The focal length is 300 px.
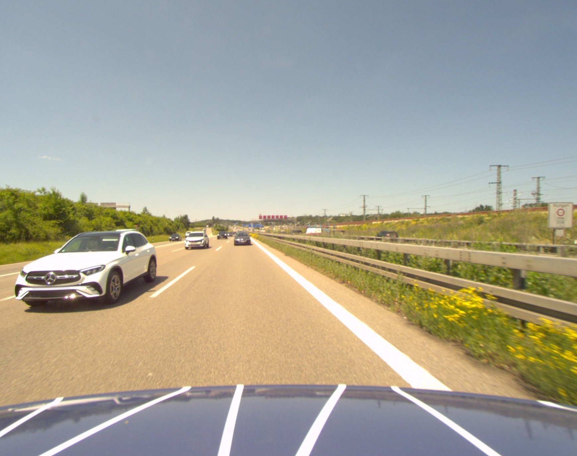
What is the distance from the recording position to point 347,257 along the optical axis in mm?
10506

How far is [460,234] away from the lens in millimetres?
41073

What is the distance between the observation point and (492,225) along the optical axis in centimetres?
3776

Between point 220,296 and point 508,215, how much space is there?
43085mm

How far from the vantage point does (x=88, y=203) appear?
47418 millimetres

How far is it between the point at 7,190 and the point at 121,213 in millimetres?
29970

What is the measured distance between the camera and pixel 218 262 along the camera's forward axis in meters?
15.4

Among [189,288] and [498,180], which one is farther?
[498,180]

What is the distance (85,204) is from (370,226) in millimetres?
61351

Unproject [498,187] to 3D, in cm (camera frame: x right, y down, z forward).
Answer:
(3714, -713, 6198)

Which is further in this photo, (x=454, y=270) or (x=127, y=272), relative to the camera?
(x=127, y=272)

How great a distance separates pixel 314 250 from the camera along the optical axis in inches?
516

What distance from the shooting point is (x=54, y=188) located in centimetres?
3357

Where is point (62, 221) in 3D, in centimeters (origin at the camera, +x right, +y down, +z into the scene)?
(-2710, -76, 3216)

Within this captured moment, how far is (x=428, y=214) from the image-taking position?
61.9m

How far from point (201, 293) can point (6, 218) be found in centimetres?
2815

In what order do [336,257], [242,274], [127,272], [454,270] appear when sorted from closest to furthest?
[454,270] → [127,272] → [336,257] → [242,274]

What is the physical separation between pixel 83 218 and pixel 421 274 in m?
44.9

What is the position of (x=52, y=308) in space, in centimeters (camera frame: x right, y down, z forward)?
(-543, 184, 608)

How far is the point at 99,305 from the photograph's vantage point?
5.74 m

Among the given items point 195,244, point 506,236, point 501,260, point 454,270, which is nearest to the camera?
point 454,270

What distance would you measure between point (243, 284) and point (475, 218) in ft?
152

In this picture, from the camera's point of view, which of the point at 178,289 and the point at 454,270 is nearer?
the point at 454,270
